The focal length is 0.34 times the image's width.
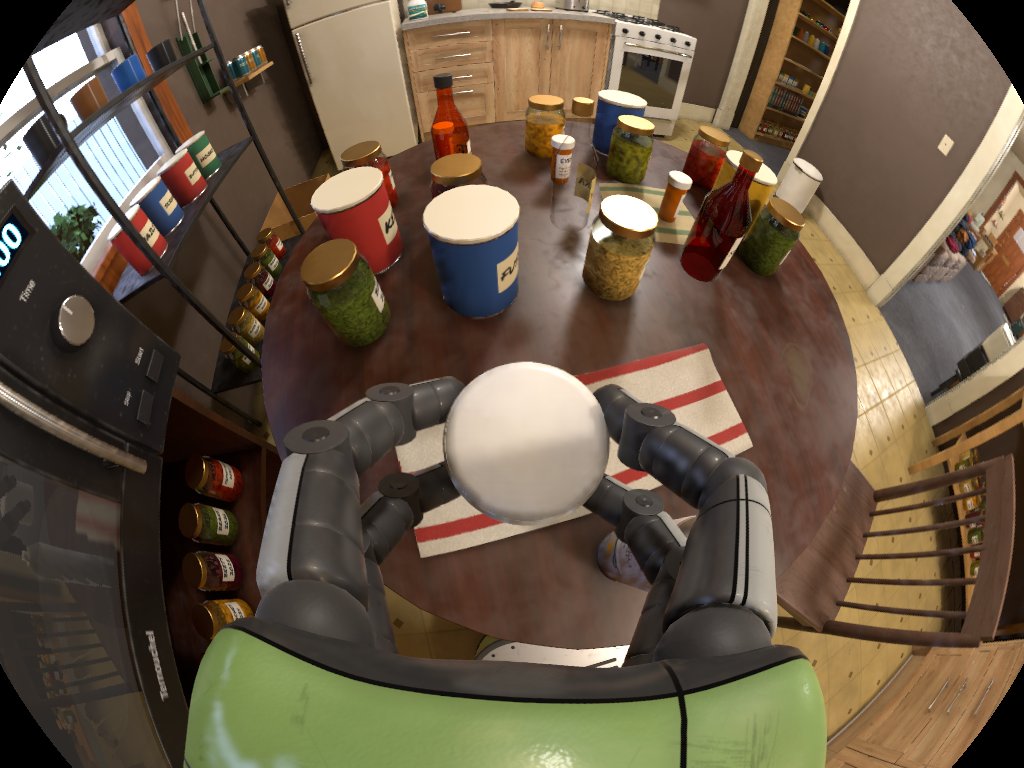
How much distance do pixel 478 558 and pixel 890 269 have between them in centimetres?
272.4

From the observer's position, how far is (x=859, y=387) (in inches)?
45.42

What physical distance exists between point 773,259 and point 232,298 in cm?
168.8

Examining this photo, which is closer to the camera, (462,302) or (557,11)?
(462,302)

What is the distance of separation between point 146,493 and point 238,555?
0.506 meters

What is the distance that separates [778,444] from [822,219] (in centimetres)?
264.3

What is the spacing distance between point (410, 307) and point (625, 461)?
0.406m

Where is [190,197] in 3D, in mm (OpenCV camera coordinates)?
(-831, -482, 543)

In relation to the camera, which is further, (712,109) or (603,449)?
(712,109)

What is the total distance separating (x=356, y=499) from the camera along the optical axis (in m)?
0.066

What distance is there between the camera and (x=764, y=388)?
39.1 cm

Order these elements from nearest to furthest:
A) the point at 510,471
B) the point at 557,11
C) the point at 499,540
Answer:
the point at 510,471 → the point at 499,540 → the point at 557,11

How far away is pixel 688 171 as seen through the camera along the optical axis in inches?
22.88

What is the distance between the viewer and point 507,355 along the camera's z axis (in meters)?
0.415

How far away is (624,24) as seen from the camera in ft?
3.985

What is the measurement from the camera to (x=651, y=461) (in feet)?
0.298

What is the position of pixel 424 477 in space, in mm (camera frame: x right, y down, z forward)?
(-33, 35, 127)

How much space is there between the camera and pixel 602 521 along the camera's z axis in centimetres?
33.1

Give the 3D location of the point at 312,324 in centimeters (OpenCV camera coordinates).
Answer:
(-28.5, -8.5, 44.3)

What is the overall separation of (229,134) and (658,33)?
2.429m

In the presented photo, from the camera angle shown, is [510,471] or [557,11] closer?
[510,471]

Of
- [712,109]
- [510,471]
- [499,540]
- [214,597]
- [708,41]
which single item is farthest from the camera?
[712,109]

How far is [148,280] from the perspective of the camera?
1.431ft
